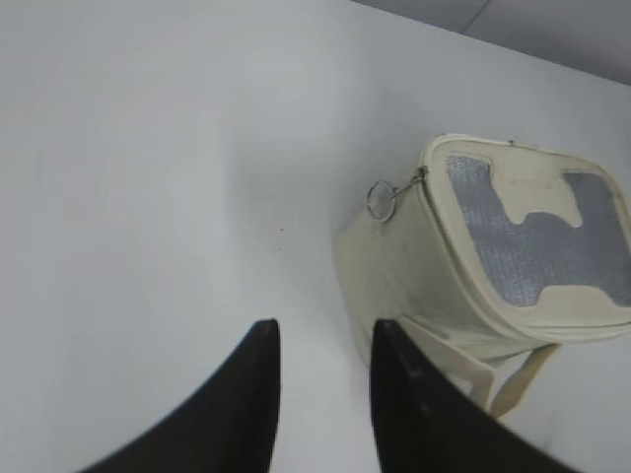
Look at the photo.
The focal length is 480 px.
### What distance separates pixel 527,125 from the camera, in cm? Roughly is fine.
58

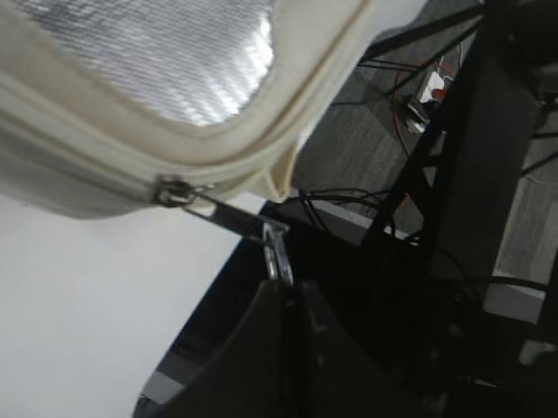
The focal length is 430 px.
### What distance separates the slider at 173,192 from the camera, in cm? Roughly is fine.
10

